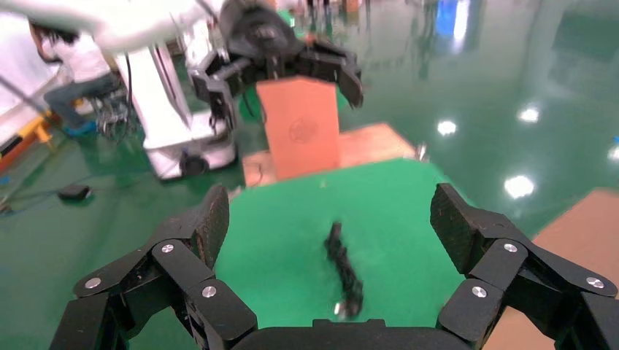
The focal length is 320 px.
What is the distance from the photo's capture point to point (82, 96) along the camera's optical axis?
2282 mm

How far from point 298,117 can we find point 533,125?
1254mm

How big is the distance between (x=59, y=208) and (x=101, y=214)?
276mm

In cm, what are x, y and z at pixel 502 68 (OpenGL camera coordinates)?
(136.0, 78.7, -224.8)

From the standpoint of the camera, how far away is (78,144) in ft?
7.460

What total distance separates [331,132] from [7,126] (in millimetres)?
2650

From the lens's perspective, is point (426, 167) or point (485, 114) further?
point (485, 114)

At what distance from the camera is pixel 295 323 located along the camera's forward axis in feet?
1.646

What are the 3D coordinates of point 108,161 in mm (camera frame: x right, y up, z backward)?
(-1316, 110, -2048)

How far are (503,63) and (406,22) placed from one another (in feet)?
4.456

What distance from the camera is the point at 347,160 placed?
5.066 ft

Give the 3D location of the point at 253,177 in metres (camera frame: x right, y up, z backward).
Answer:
(-0.296, 0.005, -1.631)

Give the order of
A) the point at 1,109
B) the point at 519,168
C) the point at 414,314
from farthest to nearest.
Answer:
the point at 1,109 > the point at 519,168 > the point at 414,314

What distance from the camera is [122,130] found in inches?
93.14

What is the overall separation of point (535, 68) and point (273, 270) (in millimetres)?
2460

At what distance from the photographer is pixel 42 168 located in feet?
6.716

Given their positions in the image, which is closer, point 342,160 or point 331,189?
point 331,189

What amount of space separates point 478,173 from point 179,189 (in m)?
1.515

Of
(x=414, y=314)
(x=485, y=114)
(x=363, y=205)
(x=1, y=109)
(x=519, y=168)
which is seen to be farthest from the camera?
(x=1, y=109)

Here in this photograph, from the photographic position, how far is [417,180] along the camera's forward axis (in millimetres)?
740

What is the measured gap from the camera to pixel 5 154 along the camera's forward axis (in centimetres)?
229.5

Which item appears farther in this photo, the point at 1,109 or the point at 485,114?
the point at 1,109

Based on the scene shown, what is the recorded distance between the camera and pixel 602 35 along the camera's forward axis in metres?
2.542
